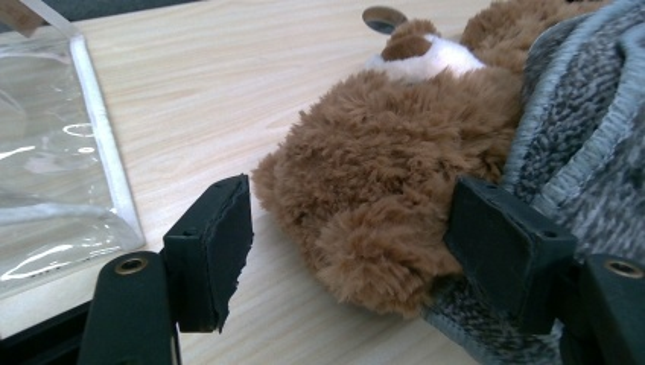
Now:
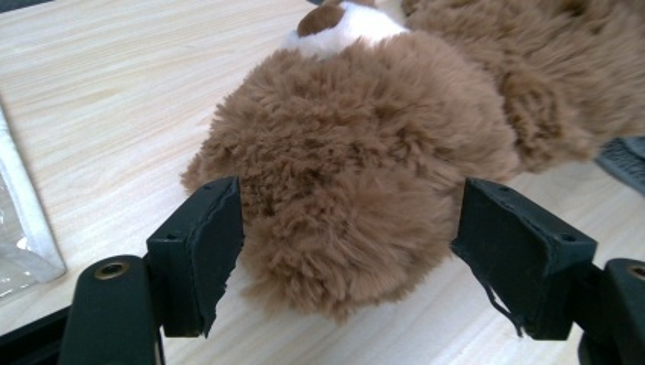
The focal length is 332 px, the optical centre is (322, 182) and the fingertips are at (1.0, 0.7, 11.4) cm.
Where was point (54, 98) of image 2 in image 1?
[144, 91]
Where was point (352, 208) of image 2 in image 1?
[438, 211]
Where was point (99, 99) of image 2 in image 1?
[181, 97]
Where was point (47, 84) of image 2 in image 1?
[139, 79]
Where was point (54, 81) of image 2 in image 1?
[144, 77]
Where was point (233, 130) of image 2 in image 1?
[321, 134]
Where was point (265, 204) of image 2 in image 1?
[347, 203]
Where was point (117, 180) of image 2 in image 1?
[193, 168]
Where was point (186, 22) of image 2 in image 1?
[260, 37]
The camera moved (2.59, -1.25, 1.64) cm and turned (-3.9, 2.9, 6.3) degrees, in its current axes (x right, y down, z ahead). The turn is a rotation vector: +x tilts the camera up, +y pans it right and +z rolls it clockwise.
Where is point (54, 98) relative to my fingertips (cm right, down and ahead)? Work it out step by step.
Match in image 1: (144, 91)
Lens distortion: small
With the camera's turn undone = (144, 91) rotated by (3.9, -2.9, -6.3) degrees = (107, 85)
Shift in x = 107 − 54 = 53 px
Pixels from centre = 107 − 322 = -215 px
Depth = (focal length × move right − pixels from centre × move ahead) ÷ shift = (332 × 2.59 − (-215) × 1.64) ÷ 53 = (859.88 − (-352.6)) ÷ 53 = 1212.48 ÷ 53 = 22.9 cm
Right of the camera ≈ -18.8 cm
Down from the camera ≈ -5.9 cm
Offset = (right, down, depth) − fingertips = (-18.8, -5.9, 22.9) − (1.0, 0.7, 11.4) = (-19.8, -6.6, 11.5) cm
Between the fingers? no
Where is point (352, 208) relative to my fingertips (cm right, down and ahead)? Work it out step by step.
Match in image 1: (438, 211)
Lens distortion: small
With the camera's turn undone = (438, 211) rotated by (3.9, -2.9, -6.3) degrees = (420, 176)
Shift in x = 420 − 352 = 68 px
Pixels from centre = 420 − 322 = 98 px
Depth = (focal length × move right − pixels from centre × move ahead) ÷ shift = (332 × 2.59 − 98 × 1.64) ÷ 68 = (859.88 − 160.72) ÷ 68 = 699.16 ÷ 68 = 10.3 cm
Right of the camera = (x − centre x) × depth ÷ focal length = (352 − 322) × 10.3 ÷ 332 = 0.9 cm
Down from the camera = (y − centre y) × depth ÷ focal length = (208 − 182) × 10.3 ÷ 332 = 0.8 cm
Offset = (right, down, depth) − fingertips = (0.9, 0.8, 10.3) − (1.0, 0.7, 11.4) = (-0.1, 0.1, -1.1) cm
Between the fingers? yes
